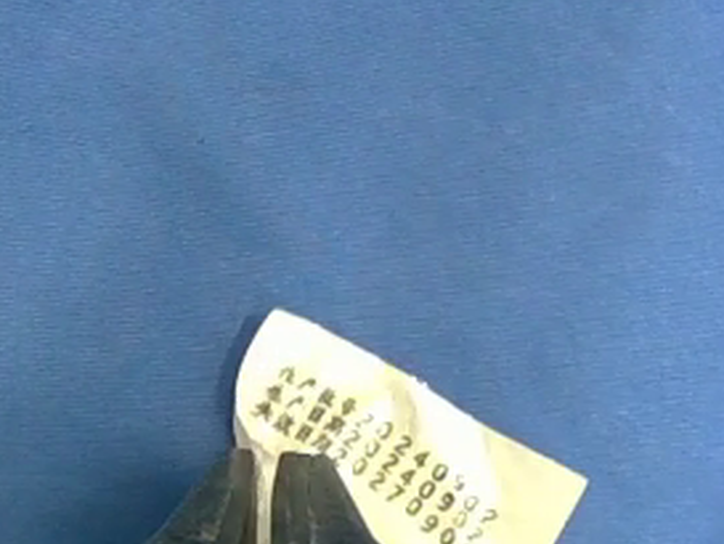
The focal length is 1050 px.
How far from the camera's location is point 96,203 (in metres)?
0.147

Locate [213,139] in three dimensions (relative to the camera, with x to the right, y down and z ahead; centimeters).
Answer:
(-2.2, -1.9, 15.3)

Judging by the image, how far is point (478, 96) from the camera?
17.0cm

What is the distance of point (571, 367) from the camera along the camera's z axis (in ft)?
0.598

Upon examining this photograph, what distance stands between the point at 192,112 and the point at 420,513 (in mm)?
71

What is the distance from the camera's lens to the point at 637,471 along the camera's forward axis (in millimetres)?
191

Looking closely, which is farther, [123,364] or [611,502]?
[611,502]

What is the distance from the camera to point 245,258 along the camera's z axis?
157 millimetres

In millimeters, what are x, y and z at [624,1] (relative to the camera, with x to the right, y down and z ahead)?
(43, -45, 178)

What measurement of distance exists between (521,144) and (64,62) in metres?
0.073

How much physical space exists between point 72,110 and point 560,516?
10.5cm

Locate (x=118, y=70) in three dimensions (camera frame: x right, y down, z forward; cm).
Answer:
(-3.4, -2.8, 14.7)

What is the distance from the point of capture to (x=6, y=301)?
0.471 feet

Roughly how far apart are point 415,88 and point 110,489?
77 mm

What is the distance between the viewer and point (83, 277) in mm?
147

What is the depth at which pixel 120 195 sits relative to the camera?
0.149m

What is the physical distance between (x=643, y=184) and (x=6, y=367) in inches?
4.32

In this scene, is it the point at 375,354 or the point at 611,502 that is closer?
the point at 375,354

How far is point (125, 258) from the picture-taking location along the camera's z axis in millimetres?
150

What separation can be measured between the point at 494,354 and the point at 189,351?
0.172ft

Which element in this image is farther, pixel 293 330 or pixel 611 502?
pixel 611 502
